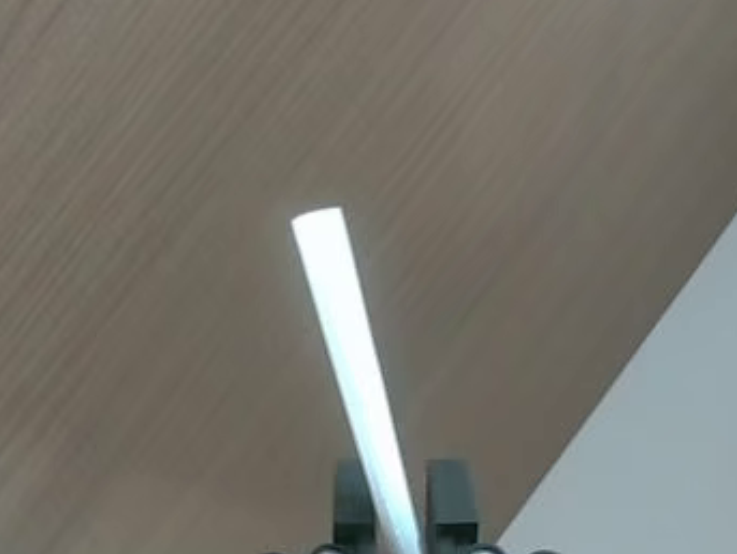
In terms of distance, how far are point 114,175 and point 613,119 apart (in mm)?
327

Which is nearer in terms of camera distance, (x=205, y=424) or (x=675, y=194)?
(x=205, y=424)

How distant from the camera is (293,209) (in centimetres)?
37.5

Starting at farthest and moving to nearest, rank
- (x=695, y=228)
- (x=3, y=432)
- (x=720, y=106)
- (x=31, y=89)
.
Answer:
(x=695, y=228) → (x=720, y=106) → (x=3, y=432) → (x=31, y=89)

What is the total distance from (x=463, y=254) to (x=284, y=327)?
0.125 metres

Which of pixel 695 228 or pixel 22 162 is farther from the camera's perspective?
pixel 695 228

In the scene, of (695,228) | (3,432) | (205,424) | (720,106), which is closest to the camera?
(3,432)

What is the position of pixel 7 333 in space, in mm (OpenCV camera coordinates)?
(-131, 21, 306)

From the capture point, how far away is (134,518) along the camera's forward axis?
405mm

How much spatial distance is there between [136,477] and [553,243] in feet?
0.973

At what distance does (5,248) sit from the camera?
28.8cm

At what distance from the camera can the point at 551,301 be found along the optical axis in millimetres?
584

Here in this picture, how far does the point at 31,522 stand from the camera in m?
0.359

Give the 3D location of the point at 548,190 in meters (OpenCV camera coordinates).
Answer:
(0.108, -0.052, 0.511)

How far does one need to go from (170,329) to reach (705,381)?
0.447 meters

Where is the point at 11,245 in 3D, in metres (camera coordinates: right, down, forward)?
(-0.122, -0.011, 0.290)

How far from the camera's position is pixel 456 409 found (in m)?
0.568

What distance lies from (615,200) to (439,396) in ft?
0.588

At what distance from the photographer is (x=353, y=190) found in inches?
15.57

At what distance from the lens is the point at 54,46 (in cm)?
26.7

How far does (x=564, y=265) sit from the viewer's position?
572 millimetres

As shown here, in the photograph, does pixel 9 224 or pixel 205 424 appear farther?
pixel 205 424

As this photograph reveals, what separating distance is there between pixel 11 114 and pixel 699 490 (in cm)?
54.5
